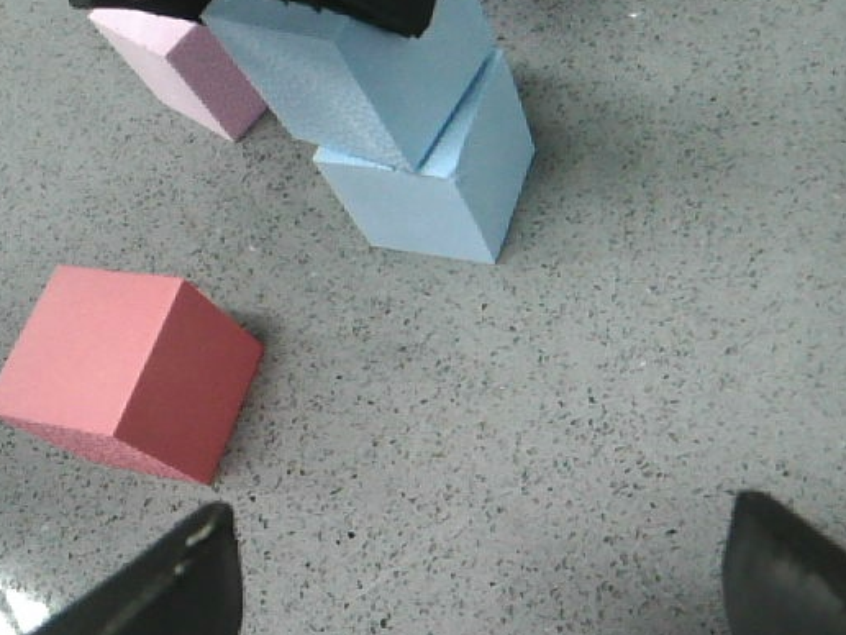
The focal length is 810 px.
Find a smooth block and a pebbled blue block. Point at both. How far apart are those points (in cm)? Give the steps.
Smooth block: pixel (128, 371), depth ≈ 28.1 cm
Pebbled blue block: pixel (448, 209), depth ≈ 30.4 cm
Gap in the image plane ≈ 12.5 cm
Depth gap = 30.4 − 28.1 = 2.3 cm
Total distance = √(gap in the image plane² + depth gap²) = √(12.5² + 2.3²) = 12.7 cm
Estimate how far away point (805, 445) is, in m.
0.271
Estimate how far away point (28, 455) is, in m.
0.352
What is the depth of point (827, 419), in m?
0.273
